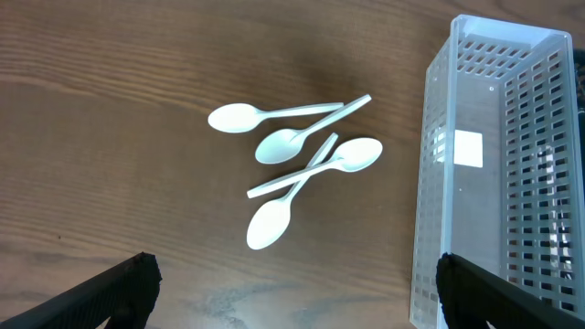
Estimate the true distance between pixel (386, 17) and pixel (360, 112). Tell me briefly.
Straight-line distance, pixel (386, 17) to pixel (360, 112): 15.1 cm.
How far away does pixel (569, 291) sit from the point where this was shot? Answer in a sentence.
Relative to the camera, pixel (569, 291) sits at a depth of 26.6 cm.
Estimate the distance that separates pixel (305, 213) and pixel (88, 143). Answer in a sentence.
The Euclidean distance from pixel (305, 213) to pixel (88, 143) measures 27.6 cm.
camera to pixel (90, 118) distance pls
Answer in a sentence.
In camera coordinates, pixel (90, 118) has a depth of 36.4 cm.
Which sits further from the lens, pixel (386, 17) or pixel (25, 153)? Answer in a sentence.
For pixel (25, 153) versus pixel (386, 17), the deeper object is pixel (386, 17).
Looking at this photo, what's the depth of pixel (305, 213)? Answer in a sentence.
The camera is separated from pixel (305, 213) by 34.8 cm.
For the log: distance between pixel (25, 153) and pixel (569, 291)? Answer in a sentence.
Going straight from pixel (25, 153) to pixel (569, 291) covers 59.1 cm.
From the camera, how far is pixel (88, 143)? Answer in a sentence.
In camera coordinates, pixel (88, 143) has a depth of 35.7 cm.
